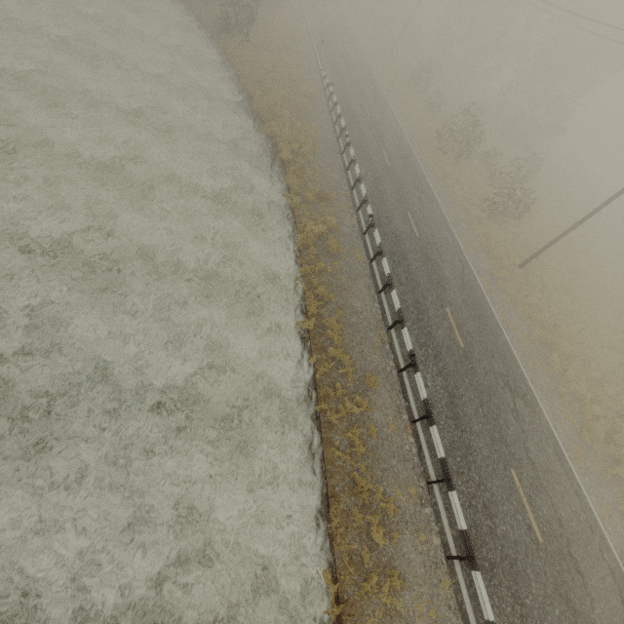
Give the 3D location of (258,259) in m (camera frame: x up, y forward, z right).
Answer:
(2.38, 14.22, -2.42)

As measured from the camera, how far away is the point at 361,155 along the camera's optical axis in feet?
72.7

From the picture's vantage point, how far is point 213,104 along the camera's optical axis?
66.2 feet

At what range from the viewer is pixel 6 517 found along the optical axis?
7.18 metres

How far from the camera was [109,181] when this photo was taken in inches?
544

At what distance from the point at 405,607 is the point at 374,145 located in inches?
1018

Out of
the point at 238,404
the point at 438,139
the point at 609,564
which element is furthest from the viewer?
the point at 438,139

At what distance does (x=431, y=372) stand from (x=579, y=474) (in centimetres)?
760

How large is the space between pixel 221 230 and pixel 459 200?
19116 millimetres

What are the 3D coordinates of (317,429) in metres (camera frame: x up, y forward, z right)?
(-3.97, 10.55, 0.18)

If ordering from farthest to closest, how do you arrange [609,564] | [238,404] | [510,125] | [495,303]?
[510,125]
[495,303]
[609,564]
[238,404]

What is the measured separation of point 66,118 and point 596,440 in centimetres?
2948

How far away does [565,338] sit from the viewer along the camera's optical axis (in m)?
18.6

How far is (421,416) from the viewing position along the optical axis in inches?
439

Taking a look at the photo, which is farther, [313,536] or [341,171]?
[341,171]

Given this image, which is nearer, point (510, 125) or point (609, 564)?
point (609, 564)

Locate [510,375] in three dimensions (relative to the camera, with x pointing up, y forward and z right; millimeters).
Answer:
(-3022, 14766, 9390)

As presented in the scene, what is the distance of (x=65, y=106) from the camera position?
50.6ft

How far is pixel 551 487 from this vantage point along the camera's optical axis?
39.4 ft
